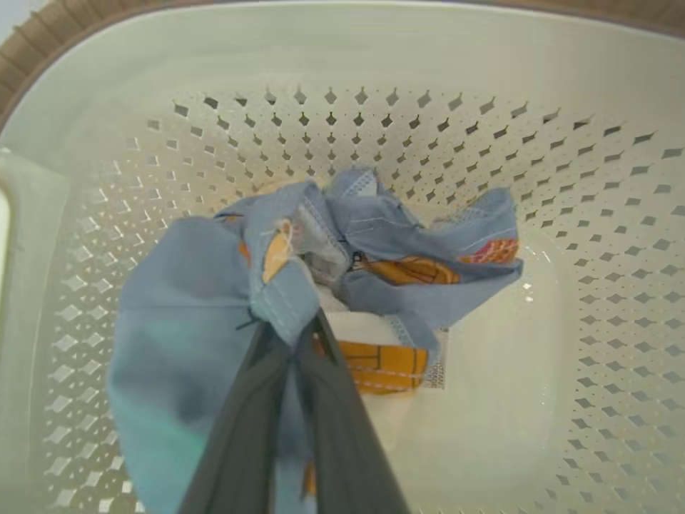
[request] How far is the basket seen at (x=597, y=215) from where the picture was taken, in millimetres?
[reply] 177 mm
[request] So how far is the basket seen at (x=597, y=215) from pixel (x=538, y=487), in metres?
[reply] 0.150 m
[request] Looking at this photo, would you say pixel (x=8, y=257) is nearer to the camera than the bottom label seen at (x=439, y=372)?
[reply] Yes
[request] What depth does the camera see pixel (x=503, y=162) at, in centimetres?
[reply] 16.7 cm
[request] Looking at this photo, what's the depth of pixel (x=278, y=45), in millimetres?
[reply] 106 mm
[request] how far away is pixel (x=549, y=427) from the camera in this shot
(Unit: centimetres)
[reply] 21.4 cm
